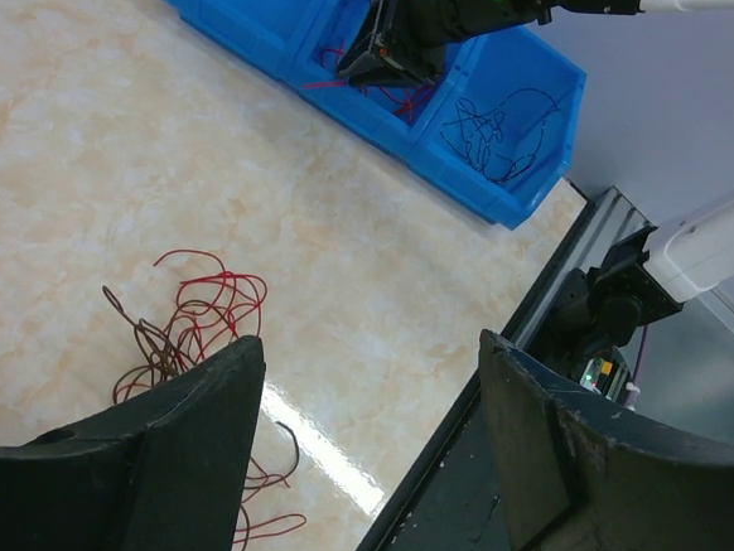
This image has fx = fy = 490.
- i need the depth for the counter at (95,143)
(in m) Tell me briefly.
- The camera sees the counter at (95,143) at a depth of 0.432 m.
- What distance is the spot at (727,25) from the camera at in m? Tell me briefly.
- The spot at (727,25) has a depth from the camera of 0.575 m.
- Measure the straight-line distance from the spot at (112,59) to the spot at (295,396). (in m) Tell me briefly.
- A string stretched from the spot at (112,59) to the spot at (295,396) would measure 0.371 m.
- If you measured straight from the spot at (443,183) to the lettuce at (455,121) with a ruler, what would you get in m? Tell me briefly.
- I don't see the lettuce anywhere in the frame.
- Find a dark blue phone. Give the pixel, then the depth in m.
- I'd need a view that shows the dark blue phone, and this one doesn't.
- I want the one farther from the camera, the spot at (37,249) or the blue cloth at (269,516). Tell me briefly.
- I'd need a view that shows the blue cloth, and this one doesn't.
